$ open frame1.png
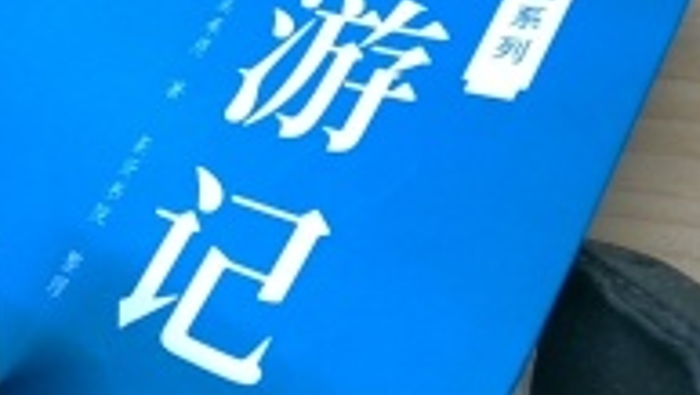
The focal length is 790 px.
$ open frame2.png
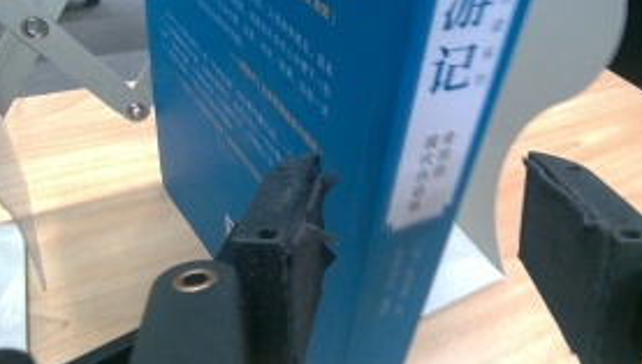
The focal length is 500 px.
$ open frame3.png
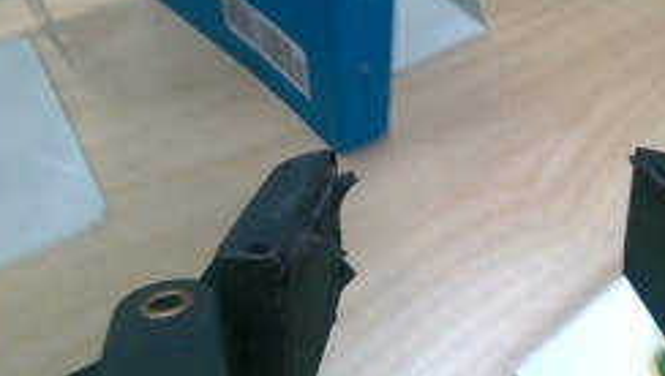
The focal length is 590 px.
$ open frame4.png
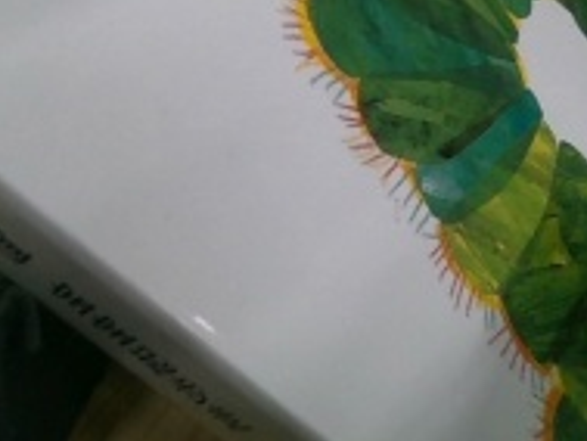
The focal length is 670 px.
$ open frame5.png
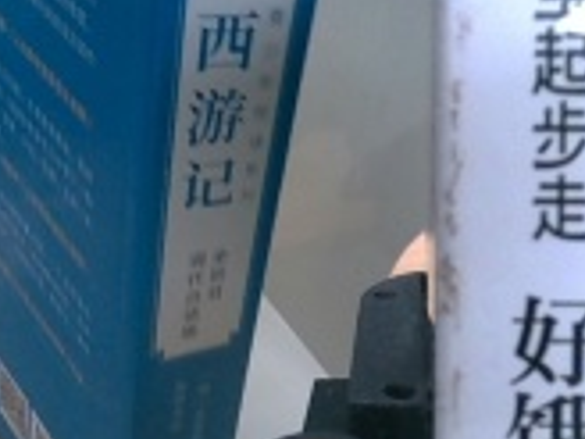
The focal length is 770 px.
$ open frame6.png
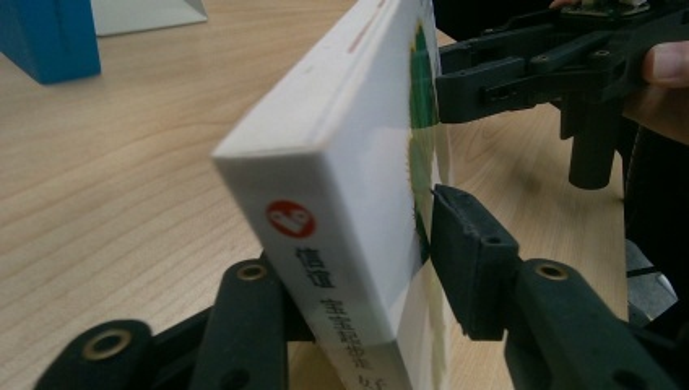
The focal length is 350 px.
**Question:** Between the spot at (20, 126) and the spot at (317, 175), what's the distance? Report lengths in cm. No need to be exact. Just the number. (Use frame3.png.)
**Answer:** 24

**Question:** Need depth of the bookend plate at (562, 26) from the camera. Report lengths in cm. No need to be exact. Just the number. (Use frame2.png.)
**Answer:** 19

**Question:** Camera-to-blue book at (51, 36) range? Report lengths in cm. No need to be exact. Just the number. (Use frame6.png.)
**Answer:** 16

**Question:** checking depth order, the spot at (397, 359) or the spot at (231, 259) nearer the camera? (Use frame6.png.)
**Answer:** spot at (397, 359)

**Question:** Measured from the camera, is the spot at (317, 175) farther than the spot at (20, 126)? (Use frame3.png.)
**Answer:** No.

